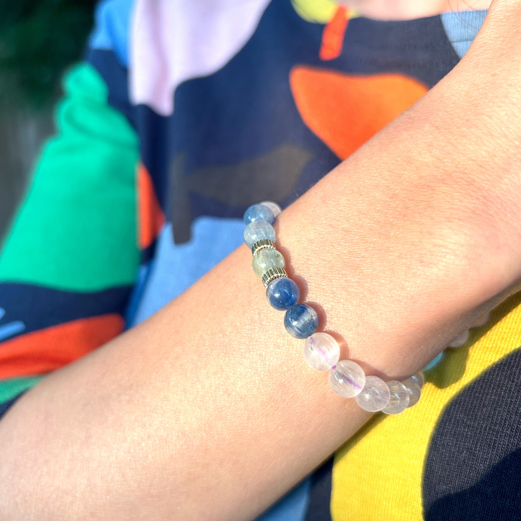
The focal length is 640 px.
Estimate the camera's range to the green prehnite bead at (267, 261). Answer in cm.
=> 15.5
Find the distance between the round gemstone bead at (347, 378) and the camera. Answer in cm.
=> 14.7
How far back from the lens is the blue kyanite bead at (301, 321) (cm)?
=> 14.6
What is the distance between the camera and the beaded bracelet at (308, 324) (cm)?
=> 14.6
